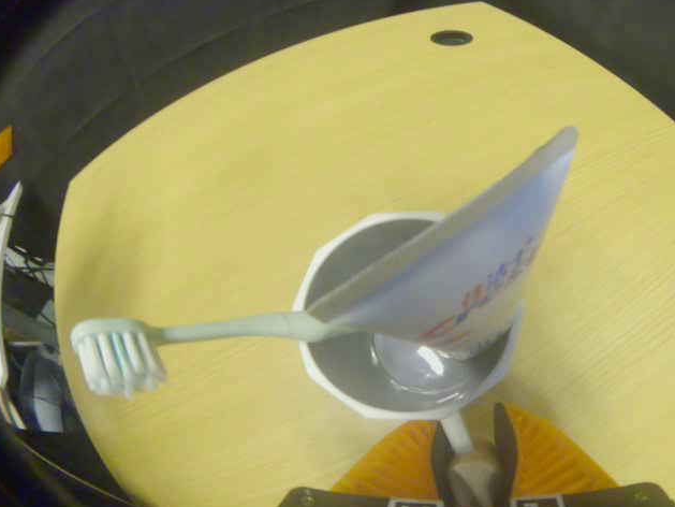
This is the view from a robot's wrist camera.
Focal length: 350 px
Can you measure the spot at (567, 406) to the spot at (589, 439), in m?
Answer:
0.030 m
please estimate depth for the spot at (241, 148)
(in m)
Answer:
0.317 m
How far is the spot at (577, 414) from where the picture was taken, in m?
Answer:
0.149 m
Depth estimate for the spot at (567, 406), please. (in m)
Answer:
0.153 m
